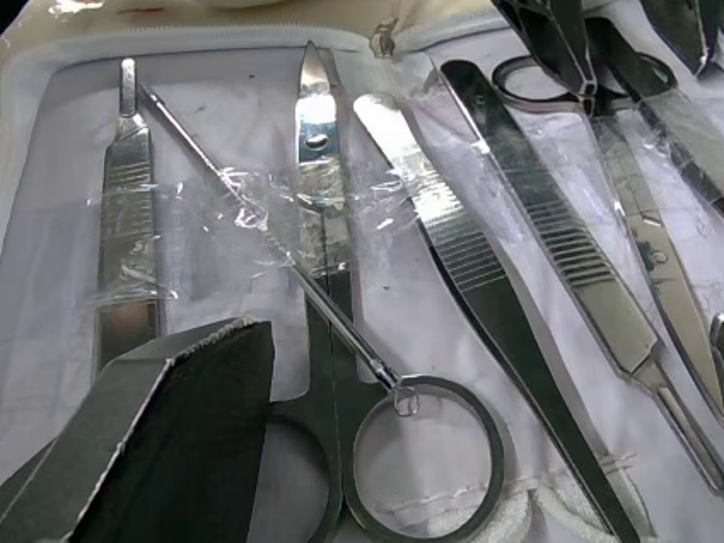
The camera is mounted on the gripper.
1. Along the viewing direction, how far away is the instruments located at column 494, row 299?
11.4 cm
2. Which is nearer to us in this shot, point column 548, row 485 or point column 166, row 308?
Point column 548, row 485
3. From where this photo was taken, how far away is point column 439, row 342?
11.1 cm
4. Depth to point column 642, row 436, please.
9.5 cm
